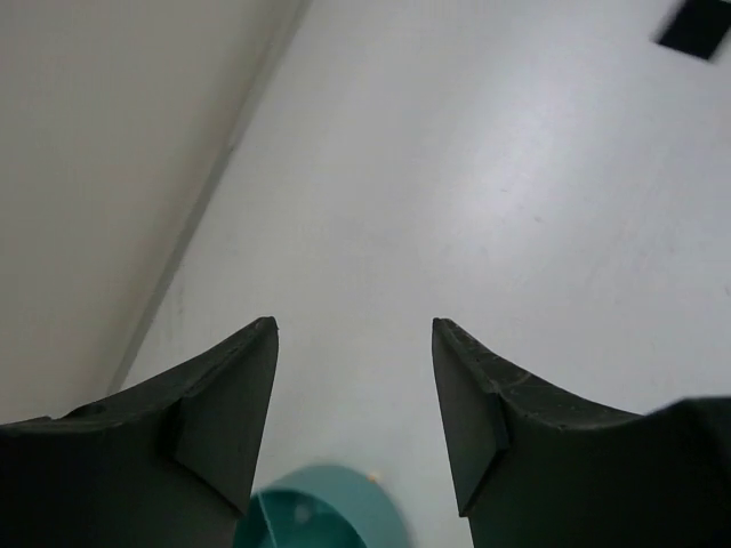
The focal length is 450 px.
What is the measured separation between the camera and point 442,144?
0.415 meters

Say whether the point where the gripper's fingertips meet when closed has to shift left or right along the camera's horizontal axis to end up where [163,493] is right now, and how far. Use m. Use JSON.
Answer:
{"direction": "left", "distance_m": 0.027}

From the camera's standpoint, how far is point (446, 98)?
0.418 metres

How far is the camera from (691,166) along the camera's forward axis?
0.346 metres

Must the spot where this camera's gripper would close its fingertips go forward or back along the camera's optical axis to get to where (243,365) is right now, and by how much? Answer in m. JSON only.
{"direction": "back", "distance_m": 0.037}

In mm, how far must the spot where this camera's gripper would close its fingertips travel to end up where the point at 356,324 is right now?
278

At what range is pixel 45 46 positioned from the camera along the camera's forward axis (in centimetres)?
33.7

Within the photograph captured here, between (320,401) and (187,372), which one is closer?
(187,372)

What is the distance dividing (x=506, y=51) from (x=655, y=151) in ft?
0.509

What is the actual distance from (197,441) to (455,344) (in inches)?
2.54

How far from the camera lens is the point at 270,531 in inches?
13.68

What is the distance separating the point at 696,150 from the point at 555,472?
395 mm

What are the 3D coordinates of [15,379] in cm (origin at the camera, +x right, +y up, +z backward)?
(-34.8, -9.8, -43.6)

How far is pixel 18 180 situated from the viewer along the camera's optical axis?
361mm

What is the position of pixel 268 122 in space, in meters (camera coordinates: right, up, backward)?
(-0.108, 0.171, -0.484)

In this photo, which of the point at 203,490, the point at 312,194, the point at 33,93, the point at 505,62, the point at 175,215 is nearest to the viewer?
the point at 203,490

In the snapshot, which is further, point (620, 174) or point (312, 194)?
point (312, 194)

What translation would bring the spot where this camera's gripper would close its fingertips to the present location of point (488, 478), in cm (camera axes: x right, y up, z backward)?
(2.7, -1.9, 7.0)

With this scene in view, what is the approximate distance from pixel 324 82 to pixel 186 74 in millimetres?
140

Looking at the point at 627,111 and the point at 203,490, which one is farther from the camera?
the point at 627,111

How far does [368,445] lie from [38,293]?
0.342m

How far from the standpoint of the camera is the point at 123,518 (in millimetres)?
63

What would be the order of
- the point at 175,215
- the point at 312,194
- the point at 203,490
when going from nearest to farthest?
the point at 203,490, the point at 312,194, the point at 175,215

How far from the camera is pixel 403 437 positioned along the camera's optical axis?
0.400 m

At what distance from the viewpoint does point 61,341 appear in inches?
18.18

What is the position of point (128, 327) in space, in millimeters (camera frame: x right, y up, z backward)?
(-285, -55, -527)

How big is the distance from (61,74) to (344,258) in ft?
0.912
